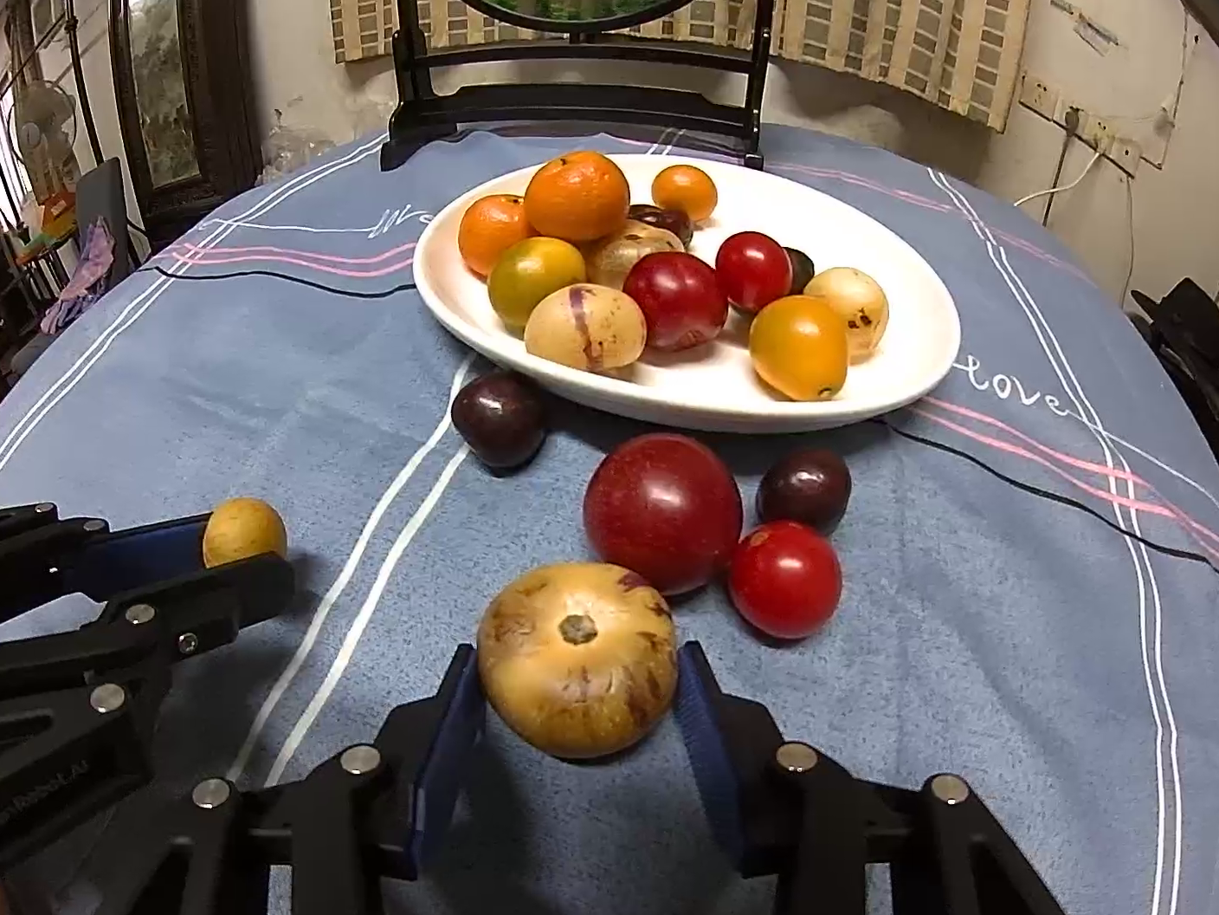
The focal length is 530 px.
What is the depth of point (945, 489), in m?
0.163
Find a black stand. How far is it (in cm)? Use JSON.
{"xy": [426, 114], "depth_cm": 41.7}
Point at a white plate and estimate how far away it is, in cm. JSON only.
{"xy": [835, 228], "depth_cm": 25.3}
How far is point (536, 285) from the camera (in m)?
0.185
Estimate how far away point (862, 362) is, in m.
0.199
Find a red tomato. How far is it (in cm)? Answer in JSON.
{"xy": [787, 576], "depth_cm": 12.3}
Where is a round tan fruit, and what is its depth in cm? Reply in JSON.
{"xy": [576, 643], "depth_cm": 10.8}
